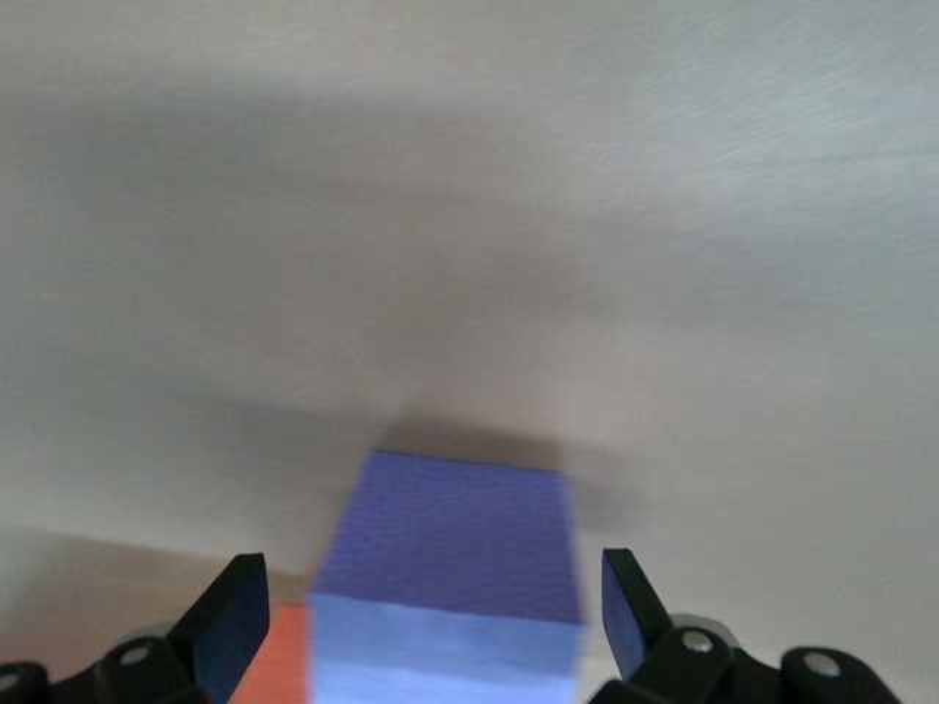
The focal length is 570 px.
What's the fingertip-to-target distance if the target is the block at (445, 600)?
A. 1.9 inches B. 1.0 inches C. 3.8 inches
A

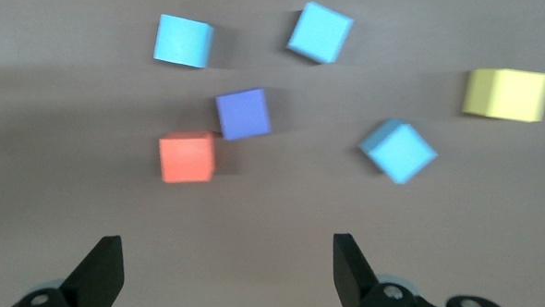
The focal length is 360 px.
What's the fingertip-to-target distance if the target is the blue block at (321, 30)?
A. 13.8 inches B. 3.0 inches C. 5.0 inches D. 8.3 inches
A

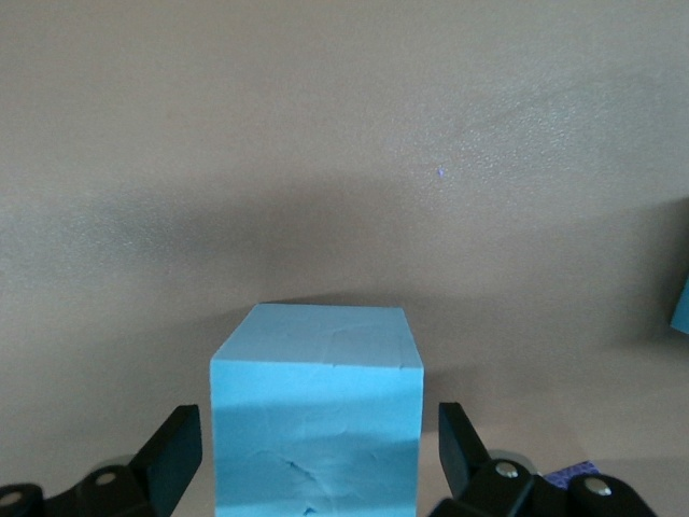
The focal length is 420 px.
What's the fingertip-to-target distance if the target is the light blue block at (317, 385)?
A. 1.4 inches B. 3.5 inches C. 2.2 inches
C

